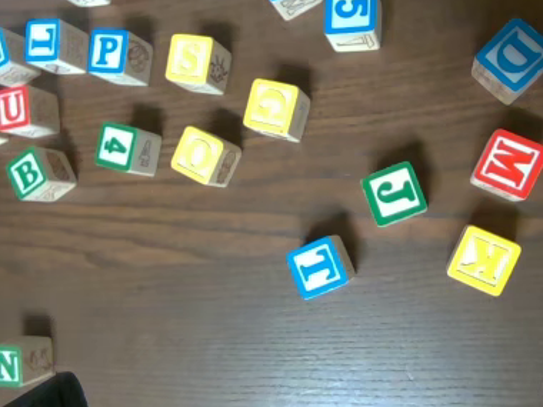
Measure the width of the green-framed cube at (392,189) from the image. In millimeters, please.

Best guess: 29 mm.

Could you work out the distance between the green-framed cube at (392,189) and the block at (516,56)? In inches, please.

Around 3.8 in.

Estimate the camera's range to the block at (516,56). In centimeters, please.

The depth is 24.6 cm.

